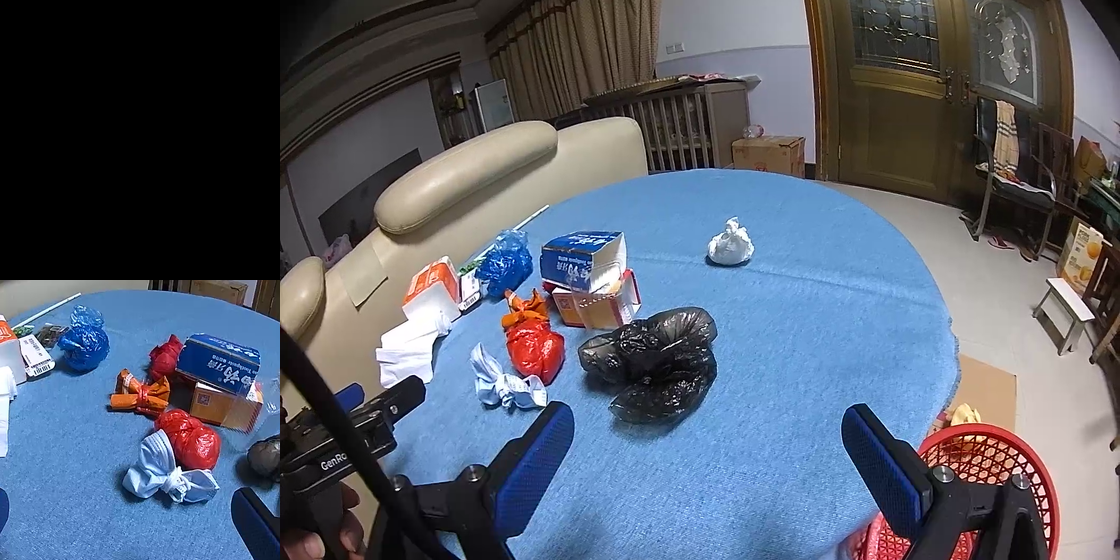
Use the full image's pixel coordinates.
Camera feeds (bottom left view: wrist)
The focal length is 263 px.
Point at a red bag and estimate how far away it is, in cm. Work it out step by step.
Pixel: (189, 437)
Edges: (156, 419), (216, 460)
Size in the image = √((216 − 156)² + (460 − 419)²) = 73 px
Real size ≈ 7.0 cm
Distance from the camera = focal length × real size / size in the image = 263 × 7.0 / 73 = 25.2 cm
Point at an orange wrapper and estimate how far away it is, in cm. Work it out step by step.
Pixel: (140, 394)
Edges: (116, 388), (168, 399)
Size in the image = √((168 − 116)² + (399 − 388)²) = 53 px
Real size ≈ 6.4 cm
Distance from the camera = focal length × real size / size in the image = 263 × 6.4 / 53 = 31.8 cm
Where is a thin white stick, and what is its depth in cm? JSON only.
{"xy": [50, 308], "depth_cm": 59.2}
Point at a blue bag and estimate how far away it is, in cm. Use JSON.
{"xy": [85, 343], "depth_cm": 35.0}
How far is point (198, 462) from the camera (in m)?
0.224
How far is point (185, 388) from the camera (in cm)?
35.9
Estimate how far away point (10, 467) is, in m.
0.250
